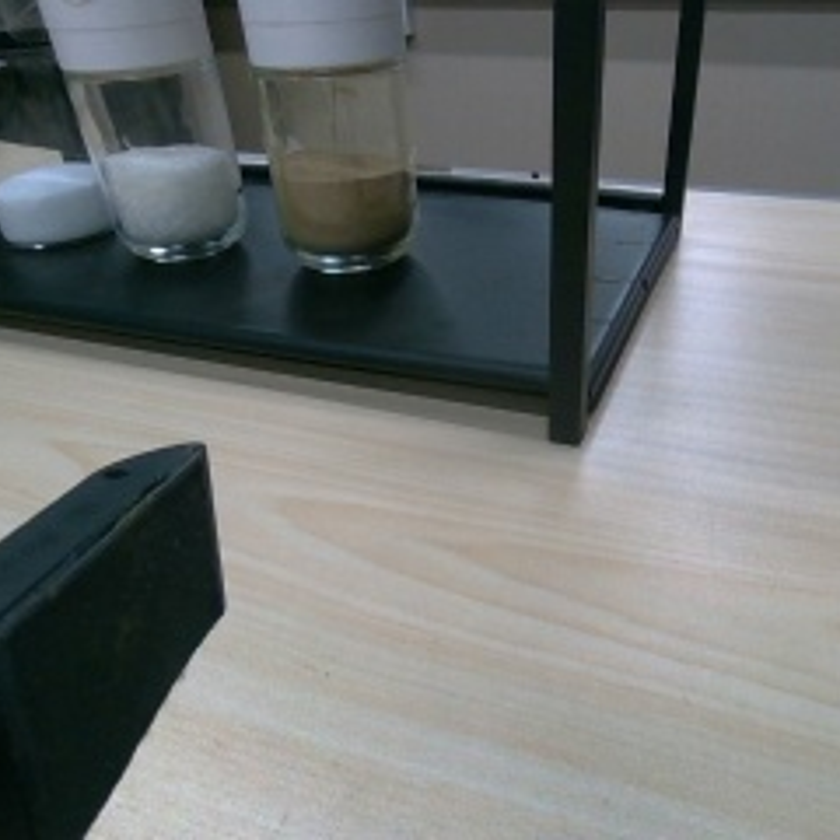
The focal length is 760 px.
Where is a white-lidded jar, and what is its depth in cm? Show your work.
Location: (134, 47)
Edge pixels: (85, 138), (225, 105)
Size in the image = sqrt((225 - 85)^2 + (138 - 105)^2) = 144 px
Physical size ≈ 5.8 cm
Depth = focal length * physical size / size in the image = 760 * 5.8 / 144 = 30.6 cm
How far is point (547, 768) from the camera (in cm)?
14.4
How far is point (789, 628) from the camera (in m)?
0.171
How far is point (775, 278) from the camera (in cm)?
34.5
